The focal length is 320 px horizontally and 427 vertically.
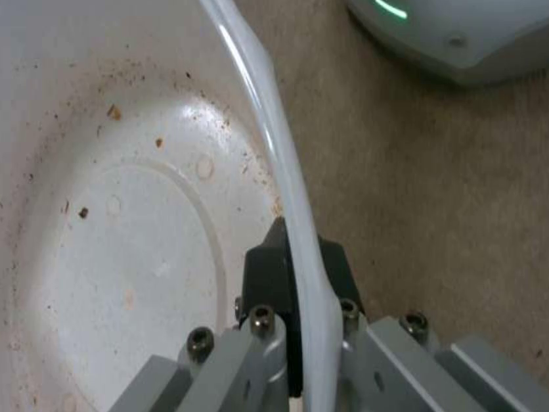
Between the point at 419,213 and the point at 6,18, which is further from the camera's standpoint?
the point at 419,213

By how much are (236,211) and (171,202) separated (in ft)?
0.14

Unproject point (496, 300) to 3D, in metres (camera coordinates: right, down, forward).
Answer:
(0.400, 0.128, 0.588)

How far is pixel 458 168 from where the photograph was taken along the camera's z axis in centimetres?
61.4

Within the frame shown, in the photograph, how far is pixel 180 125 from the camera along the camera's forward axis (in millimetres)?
186

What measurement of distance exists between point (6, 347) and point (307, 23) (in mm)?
703

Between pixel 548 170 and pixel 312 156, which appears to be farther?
pixel 312 156

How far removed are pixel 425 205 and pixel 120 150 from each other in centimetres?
58.8

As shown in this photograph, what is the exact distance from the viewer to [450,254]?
617mm

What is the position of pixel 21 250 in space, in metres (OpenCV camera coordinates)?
(-0.162, 0.021, 0.197)

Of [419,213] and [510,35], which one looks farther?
[419,213]

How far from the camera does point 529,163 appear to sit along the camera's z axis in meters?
0.57

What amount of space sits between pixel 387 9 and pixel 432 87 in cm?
19.4

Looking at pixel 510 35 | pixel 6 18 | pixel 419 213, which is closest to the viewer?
pixel 6 18

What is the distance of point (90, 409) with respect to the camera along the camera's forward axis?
18.8 cm

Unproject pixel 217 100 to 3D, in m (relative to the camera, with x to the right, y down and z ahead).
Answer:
(-0.032, -0.044, 0.177)

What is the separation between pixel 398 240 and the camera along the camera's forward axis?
0.65 meters

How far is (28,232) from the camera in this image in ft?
0.65

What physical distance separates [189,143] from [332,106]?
1.862 feet

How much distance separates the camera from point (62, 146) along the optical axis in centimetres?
19.5

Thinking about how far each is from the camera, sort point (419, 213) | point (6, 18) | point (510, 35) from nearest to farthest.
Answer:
1. point (6, 18)
2. point (510, 35)
3. point (419, 213)

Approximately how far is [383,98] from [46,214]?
62.1cm

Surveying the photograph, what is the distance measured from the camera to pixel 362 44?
26.97 inches
